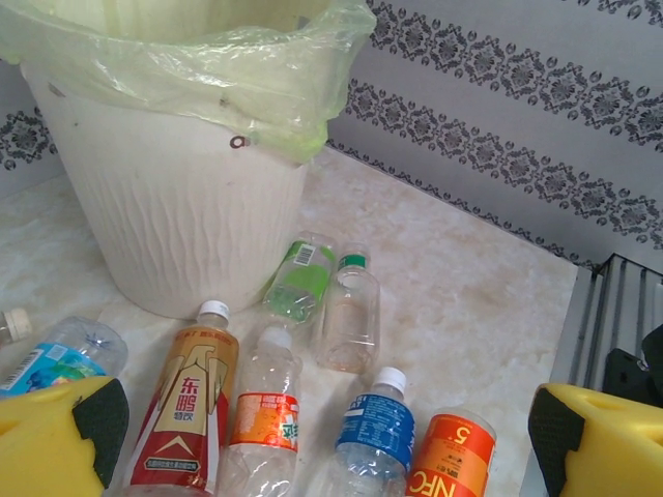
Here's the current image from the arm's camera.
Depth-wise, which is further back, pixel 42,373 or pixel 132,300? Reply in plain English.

Pixel 132,300 is farther.

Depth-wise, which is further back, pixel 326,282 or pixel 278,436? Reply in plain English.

Pixel 326,282 is farther.

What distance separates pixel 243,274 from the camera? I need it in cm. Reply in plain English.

Looks like 42.0 cm.

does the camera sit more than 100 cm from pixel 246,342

nope

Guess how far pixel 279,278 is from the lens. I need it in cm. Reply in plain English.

Somewhere near 44.4 cm.

